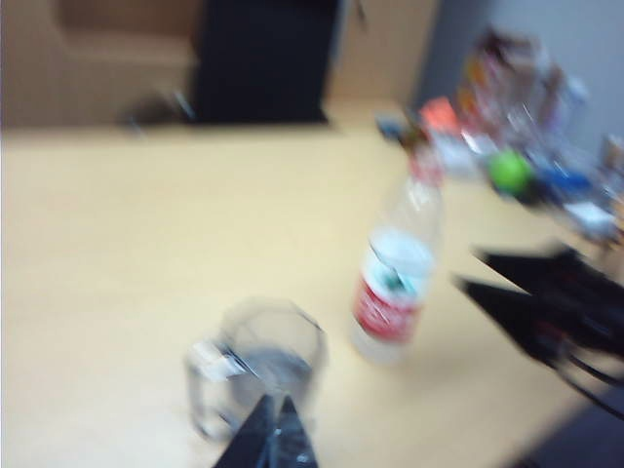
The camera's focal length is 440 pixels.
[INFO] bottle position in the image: (395, 283)
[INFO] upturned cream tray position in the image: not found
